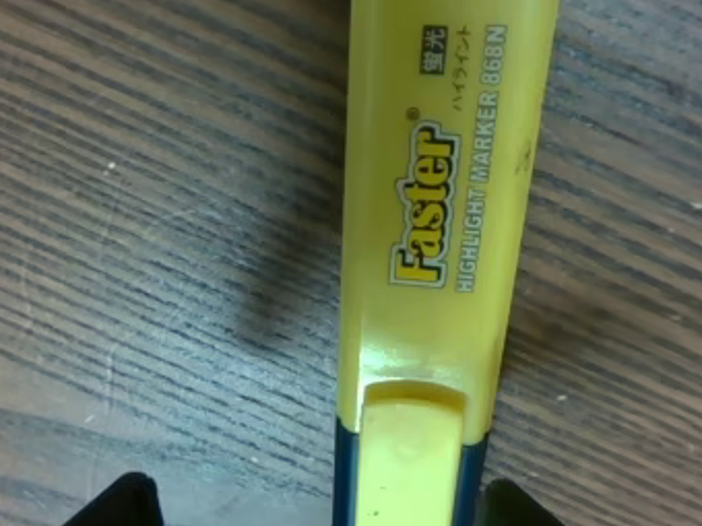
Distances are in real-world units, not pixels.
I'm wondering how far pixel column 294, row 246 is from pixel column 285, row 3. 0.037 meters.
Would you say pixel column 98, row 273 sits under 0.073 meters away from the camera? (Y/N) N.
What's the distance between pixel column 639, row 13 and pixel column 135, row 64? 0.072 meters.
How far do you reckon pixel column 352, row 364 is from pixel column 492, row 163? 0.036 meters.
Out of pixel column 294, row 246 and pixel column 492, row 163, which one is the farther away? Pixel column 294, row 246.
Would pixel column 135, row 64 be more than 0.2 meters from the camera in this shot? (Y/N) N.
